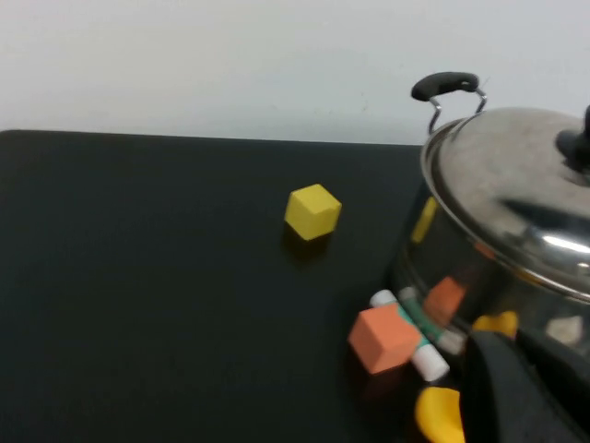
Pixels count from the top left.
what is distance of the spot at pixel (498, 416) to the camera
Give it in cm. 8.2 centimeters.
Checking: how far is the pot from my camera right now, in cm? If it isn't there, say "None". 41.8 centimeters.
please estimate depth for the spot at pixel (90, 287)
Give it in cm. 45.1 centimeters.
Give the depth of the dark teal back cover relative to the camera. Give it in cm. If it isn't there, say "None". None
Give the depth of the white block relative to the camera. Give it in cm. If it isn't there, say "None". None
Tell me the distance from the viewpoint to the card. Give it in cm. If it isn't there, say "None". None
